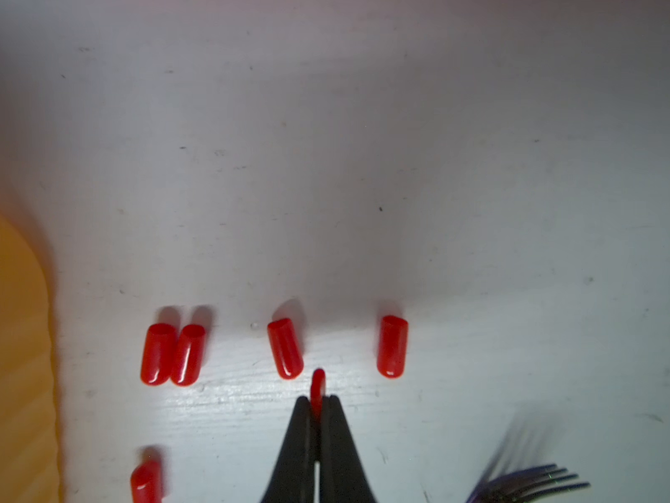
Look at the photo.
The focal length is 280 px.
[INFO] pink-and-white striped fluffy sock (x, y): Not found.
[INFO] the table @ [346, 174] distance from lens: 122 millimeters.
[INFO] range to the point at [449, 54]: 120 millimeters.
